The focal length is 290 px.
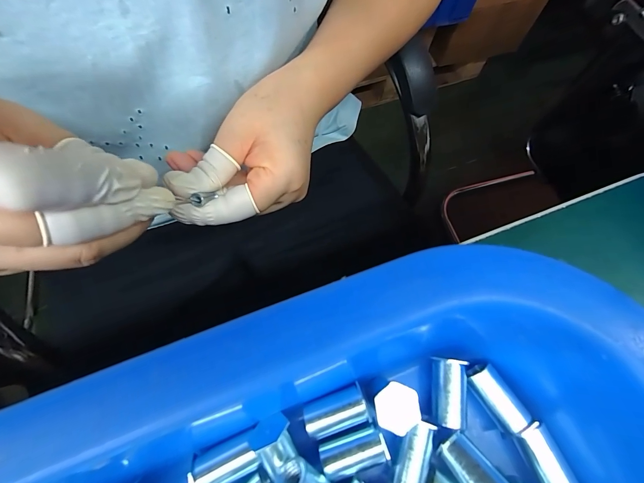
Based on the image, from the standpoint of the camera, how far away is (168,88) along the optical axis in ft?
0.635

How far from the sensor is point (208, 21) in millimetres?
166

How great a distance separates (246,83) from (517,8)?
123.5cm

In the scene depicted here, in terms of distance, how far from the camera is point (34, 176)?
0.089 metres

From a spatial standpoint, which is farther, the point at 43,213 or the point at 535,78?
the point at 535,78

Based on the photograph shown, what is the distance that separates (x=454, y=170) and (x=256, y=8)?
1.194 meters

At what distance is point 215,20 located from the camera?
0.169 m

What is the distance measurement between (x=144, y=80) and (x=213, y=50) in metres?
0.048

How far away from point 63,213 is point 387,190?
387mm

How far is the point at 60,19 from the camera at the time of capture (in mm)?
151

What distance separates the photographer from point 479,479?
66 millimetres

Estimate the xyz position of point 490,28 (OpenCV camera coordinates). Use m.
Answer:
(0.599, -0.755, 1.042)

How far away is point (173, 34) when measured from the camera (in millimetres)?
171

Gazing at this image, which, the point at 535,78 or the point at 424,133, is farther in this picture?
the point at 535,78

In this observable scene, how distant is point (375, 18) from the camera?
234 mm

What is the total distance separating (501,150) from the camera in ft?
3.528

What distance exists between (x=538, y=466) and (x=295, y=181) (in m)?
0.158

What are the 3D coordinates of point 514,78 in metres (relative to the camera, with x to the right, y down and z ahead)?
(0.714, -0.606, 1.090)

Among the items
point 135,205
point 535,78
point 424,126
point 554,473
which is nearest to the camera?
point 554,473

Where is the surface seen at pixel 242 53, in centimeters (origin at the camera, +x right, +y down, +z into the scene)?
(-5.2, -12.2, 19.1)

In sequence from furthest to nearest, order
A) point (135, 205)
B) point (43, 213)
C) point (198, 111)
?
point (198, 111) > point (135, 205) > point (43, 213)

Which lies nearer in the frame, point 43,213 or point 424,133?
point 43,213

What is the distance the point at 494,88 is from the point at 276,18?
127.2cm
